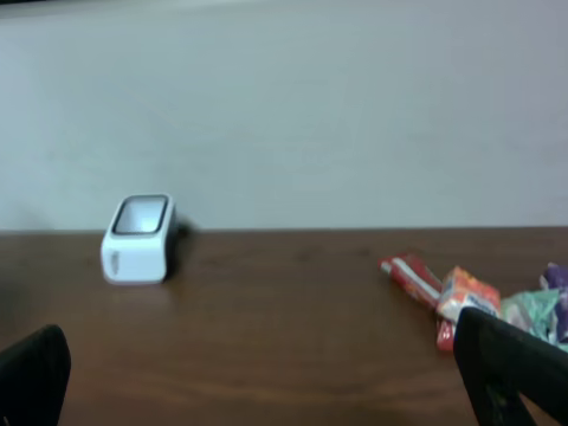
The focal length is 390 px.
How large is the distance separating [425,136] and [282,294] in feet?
1.050

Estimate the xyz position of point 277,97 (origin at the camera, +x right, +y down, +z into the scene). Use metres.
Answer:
(-0.011, -0.169, 0.563)

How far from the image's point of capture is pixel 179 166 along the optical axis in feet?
1.987

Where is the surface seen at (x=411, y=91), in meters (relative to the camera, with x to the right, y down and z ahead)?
(0.180, -0.173, 0.564)

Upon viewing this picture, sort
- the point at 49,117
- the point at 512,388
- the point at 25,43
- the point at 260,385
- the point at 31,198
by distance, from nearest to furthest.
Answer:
the point at 512,388 < the point at 260,385 < the point at 25,43 < the point at 49,117 < the point at 31,198

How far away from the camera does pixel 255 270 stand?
0.549 m

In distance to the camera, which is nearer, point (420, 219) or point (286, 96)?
point (286, 96)

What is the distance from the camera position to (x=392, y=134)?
23.19 inches

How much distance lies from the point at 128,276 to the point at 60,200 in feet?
0.781

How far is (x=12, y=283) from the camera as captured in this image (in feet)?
1.716

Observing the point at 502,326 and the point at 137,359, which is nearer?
the point at 502,326

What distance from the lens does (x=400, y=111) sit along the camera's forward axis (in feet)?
1.889

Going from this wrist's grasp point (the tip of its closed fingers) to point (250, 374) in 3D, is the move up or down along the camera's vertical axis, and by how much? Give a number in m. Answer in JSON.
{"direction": "down", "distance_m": 0.124}

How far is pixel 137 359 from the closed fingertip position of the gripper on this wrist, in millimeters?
351

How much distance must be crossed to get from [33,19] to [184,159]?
0.288 meters

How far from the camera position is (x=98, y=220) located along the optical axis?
64.6cm

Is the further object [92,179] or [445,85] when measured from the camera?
[92,179]

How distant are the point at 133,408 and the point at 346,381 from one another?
198mm

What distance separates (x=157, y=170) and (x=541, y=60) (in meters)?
0.574

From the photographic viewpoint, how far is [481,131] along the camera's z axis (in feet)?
1.937

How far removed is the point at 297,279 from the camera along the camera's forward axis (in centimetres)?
52.6

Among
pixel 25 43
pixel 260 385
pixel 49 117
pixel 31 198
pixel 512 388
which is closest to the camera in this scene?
pixel 512 388

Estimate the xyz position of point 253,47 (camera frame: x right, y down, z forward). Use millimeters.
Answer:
(-43, -231, 534)

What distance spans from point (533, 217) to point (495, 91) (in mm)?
222

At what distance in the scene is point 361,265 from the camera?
556mm

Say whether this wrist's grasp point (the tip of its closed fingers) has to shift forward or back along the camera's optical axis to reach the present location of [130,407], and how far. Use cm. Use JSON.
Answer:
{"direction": "forward", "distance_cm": 24.4}

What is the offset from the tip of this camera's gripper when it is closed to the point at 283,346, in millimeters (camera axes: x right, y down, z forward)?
(7, 107, 316)
